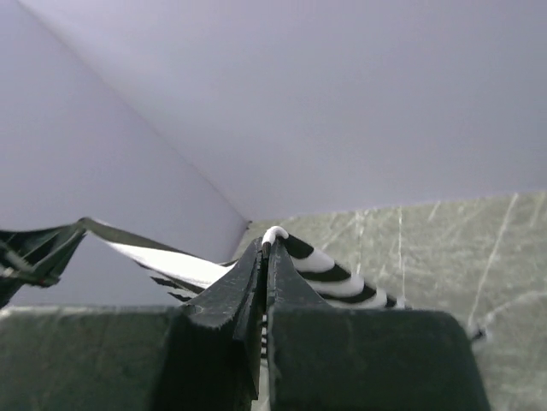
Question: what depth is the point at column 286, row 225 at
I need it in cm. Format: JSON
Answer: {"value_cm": 104.9}

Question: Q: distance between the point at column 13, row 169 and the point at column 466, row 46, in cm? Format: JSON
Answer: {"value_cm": 92.0}

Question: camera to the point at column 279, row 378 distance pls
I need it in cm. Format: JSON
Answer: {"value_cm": 3.0}

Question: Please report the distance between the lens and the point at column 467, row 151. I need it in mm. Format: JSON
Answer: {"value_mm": 649}

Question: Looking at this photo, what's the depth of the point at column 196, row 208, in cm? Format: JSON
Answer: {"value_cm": 108.1}

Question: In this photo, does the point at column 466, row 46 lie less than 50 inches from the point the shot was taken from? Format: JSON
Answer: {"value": true}

